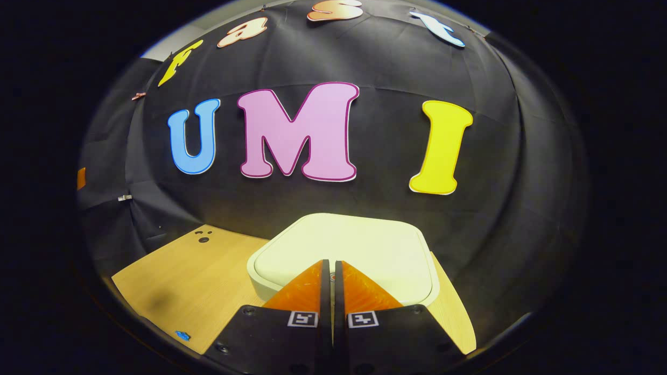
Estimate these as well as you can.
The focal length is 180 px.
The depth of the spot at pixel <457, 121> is 33 cm.
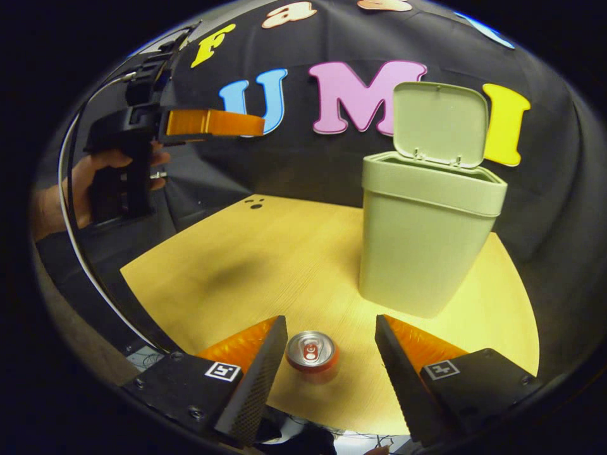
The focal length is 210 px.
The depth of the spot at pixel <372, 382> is 19 cm.
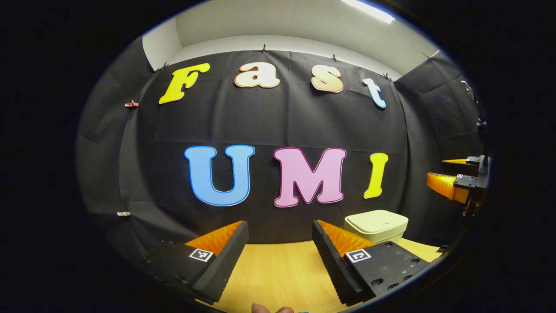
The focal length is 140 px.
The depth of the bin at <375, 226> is 32 cm.
